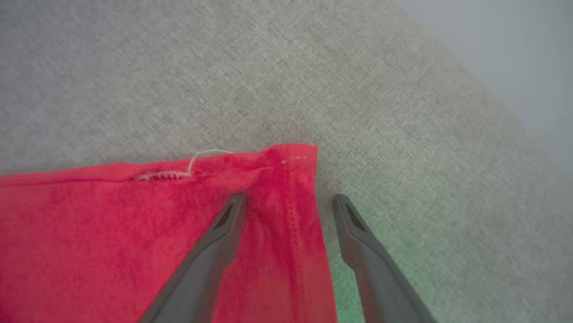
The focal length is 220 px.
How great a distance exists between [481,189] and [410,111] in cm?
6.1

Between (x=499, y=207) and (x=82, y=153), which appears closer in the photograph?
(x=82, y=153)

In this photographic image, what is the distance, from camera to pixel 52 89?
0.108 m

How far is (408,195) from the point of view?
11.9 cm

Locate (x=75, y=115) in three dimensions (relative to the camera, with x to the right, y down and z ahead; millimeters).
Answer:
(-104, -23, 107)

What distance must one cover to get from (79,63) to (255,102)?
0.308 feet

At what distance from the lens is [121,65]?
0.371 ft

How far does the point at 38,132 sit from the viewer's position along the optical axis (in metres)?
0.105

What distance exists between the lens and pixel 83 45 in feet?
0.370

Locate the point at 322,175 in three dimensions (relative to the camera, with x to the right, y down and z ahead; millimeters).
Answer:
(18, 7, 113)

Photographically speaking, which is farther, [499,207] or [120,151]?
[499,207]

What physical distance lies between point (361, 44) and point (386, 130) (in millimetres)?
55

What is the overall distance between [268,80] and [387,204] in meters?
0.091

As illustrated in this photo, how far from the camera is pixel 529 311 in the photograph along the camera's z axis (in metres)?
0.118

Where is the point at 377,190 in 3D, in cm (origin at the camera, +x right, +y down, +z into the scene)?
(4.8, 1.6, 11.6)

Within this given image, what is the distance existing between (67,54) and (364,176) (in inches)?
6.61

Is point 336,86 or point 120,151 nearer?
point 120,151

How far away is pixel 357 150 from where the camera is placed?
11.9 cm

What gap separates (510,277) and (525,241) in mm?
24

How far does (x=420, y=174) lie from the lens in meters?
0.122

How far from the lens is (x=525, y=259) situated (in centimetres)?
12.3
